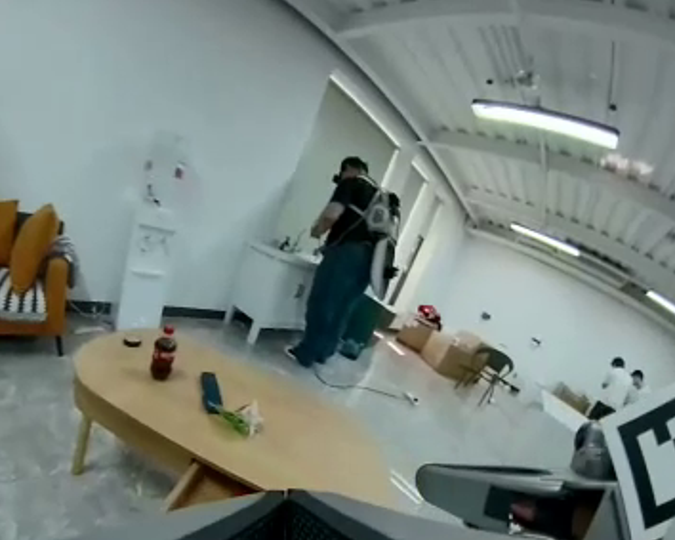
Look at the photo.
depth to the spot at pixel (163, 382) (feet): 2.2
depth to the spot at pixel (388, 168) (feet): 13.0
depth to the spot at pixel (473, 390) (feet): 12.9
